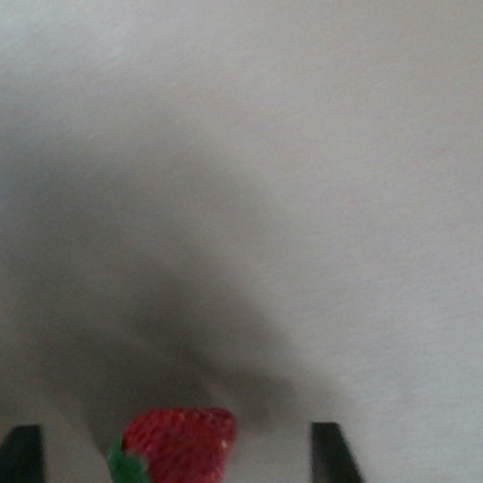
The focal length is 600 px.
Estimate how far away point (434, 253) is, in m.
0.19
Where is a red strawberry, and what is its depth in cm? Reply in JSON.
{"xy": [169, 456], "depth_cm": 15.7}
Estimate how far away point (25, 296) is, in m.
0.19
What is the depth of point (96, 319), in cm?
19.0
